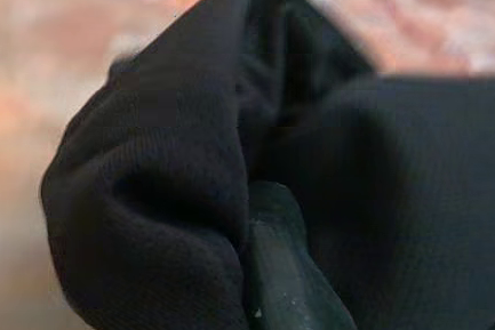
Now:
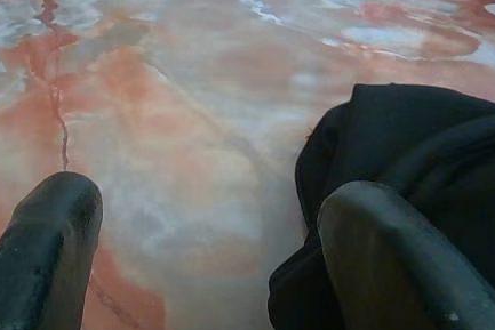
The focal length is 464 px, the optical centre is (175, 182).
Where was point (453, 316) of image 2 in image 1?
on the gripper
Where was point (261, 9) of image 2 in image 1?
out of view
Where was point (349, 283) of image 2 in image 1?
on the gripper
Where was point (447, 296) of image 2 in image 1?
on the gripper
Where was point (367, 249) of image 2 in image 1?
on the gripper
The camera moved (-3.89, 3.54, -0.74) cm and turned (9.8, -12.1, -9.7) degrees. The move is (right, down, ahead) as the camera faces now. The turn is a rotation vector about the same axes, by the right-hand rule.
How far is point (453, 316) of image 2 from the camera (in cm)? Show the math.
Match in image 1: it moves with the camera, so can't triangulate
Depth ≈ 6.1 cm
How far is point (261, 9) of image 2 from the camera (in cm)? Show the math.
Match in image 1: out of view, so can't triangulate
Depth ≈ 35.5 cm
